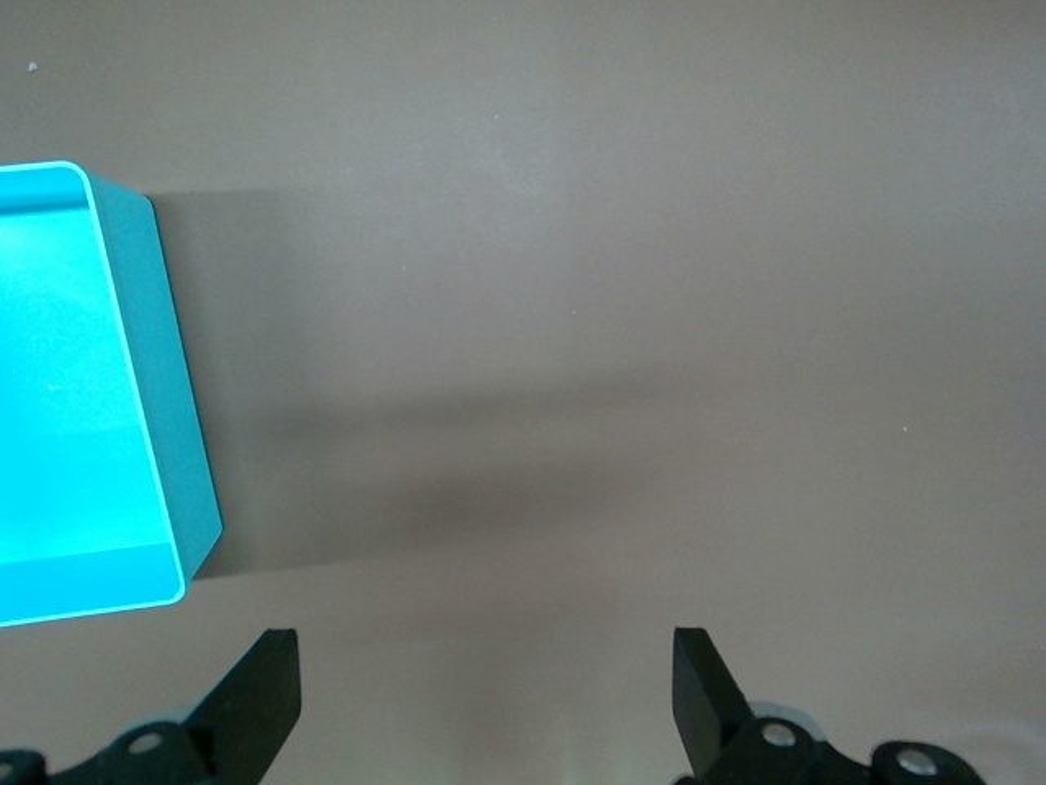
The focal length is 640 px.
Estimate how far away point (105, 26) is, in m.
0.478
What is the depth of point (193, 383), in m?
0.544
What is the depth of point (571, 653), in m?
0.632
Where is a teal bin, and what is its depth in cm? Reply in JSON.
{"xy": [110, 522], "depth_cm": 56.6}
